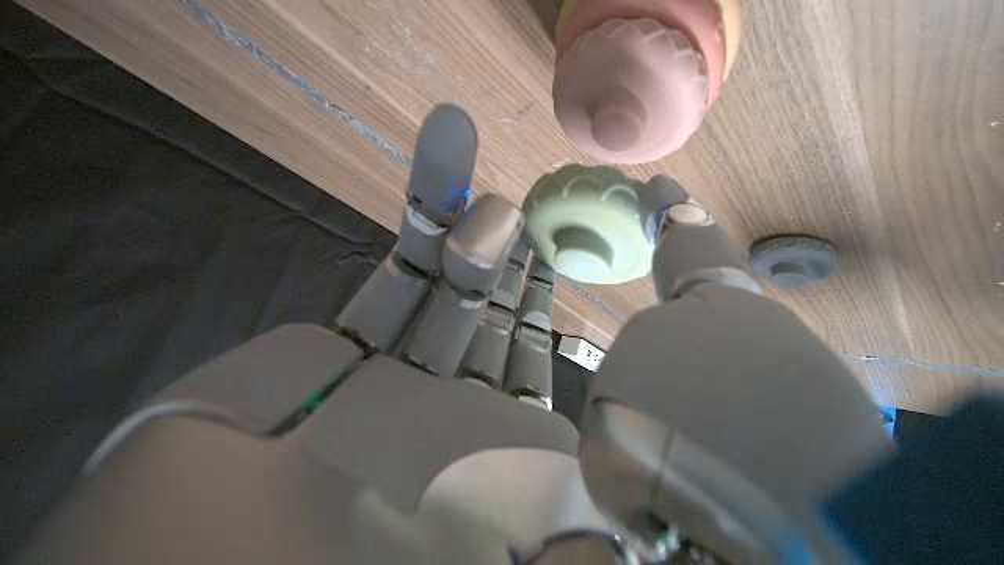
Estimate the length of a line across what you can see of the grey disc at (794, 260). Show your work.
True size ≈ 4.5 cm
Opposite edges: (794, 234), (794, 287)
Size in the image = 287 - 234 = 53 px
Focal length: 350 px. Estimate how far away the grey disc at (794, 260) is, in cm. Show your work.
Distance = focal length × true size / size in the image = 350 × 4.5 / 53 = 29.7 cm
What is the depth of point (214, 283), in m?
0.490
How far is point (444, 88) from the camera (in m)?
0.280
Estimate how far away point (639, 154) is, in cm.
19.0
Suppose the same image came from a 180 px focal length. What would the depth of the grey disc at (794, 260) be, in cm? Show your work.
Distance = focal length × true size / size in the image = 180 × 4.5 / 53 = 15.3 cm
